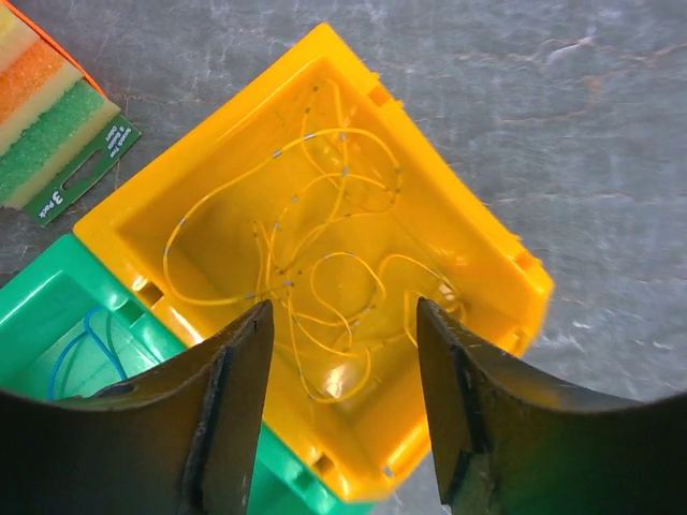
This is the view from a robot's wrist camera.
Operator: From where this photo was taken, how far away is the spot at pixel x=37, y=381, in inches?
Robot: The spot at pixel x=37, y=381 appears at a camera distance of 8.2 in.
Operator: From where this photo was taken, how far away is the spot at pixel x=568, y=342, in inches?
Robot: The spot at pixel x=568, y=342 appears at a camera distance of 10.2 in.
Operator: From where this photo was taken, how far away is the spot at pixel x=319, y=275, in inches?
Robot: The spot at pixel x=319, y=275 appears at a camera distance of 9.2 in.
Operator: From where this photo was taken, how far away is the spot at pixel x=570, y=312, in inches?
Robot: The spot at pixel x=570, y=312 appears at a camera distance of 10.2 in.
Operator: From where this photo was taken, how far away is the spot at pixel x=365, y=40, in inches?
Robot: The spot at pixel x=365, y=40 appears at a camera distance of 9.4 in.
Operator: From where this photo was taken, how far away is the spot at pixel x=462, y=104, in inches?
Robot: The spot at pixel x=462, y=104 appears at a camera distance of 9.8 in.
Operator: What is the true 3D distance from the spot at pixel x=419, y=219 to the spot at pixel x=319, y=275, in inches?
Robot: A string stretched from the spot at pixel x=419, y=219 to the spot at pixel x=319, y=275 would measure 2.5 in.
